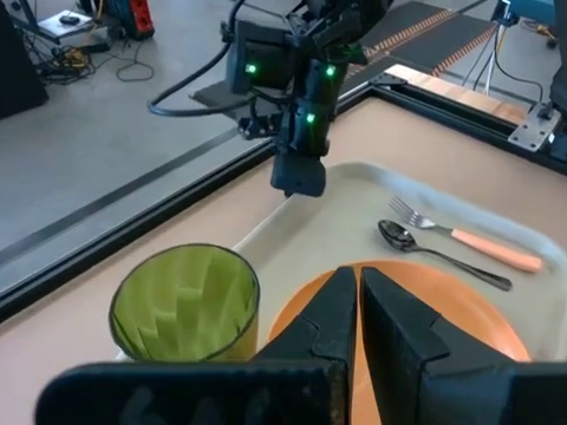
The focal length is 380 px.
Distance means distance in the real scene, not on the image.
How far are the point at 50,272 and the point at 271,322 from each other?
0.25 metres

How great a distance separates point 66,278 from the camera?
45.5 centimetres

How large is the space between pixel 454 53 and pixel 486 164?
2918 millimetres

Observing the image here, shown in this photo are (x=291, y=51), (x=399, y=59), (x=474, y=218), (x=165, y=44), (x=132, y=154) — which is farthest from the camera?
(x=165, y=44)

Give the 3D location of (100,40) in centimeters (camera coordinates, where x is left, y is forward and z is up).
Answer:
(153.1, 340.6, 145.5)

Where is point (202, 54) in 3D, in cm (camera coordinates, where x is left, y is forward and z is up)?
(66.7, 329.5, 132.2)

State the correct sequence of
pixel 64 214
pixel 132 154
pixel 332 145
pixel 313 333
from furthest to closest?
pixel 132 154 > pixel 64 214 > pixel 332 145 > pixel 313 333

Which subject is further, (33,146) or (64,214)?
(33,146)

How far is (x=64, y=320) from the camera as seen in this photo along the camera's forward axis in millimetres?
422

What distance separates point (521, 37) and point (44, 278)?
152.87 inches

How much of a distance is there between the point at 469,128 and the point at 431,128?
0.219ft

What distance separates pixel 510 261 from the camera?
1.454ft

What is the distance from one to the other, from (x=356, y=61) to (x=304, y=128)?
91 mm

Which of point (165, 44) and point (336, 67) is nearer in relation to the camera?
point (336, 67)

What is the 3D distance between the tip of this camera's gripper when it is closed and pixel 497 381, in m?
0.07

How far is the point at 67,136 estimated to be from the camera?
2429 mm

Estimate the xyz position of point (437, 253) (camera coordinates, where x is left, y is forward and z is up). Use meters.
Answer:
(-0.194, 0.461, -0.051)

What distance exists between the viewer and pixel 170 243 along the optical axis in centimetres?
49.3

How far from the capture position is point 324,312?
75 mm

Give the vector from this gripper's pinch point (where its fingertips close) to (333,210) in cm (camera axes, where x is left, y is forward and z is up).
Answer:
(-4.9, 42.0, 2.3)

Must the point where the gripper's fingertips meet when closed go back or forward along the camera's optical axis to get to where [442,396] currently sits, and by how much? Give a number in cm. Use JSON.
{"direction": "back", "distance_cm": 5.9}

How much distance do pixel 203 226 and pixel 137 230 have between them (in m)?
0.08

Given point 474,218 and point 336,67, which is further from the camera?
point 474,218

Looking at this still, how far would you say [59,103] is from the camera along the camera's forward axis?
8.959 feet

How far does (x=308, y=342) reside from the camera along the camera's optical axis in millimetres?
63

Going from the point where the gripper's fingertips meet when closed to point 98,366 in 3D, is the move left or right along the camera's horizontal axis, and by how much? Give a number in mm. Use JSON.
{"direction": "left", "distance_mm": 39}

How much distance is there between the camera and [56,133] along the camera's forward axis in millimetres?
2451
